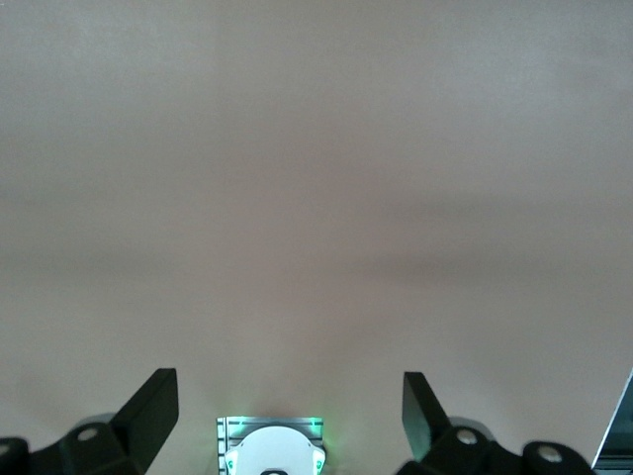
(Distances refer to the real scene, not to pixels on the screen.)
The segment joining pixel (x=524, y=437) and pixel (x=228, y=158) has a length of 30.1in.
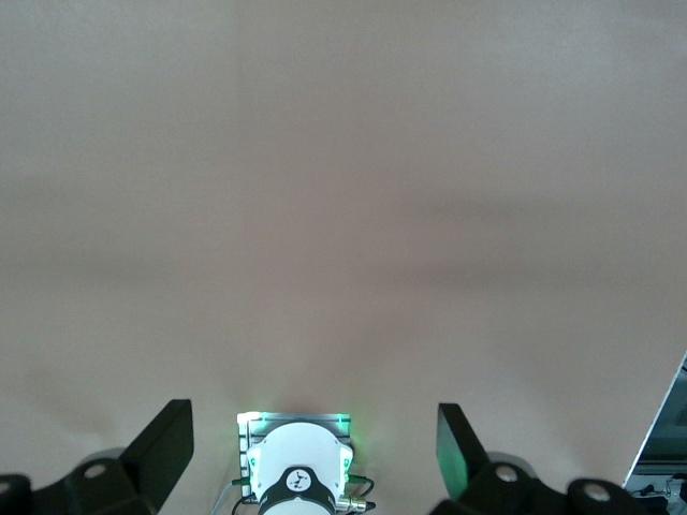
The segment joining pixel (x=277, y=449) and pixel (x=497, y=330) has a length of 16.2in.
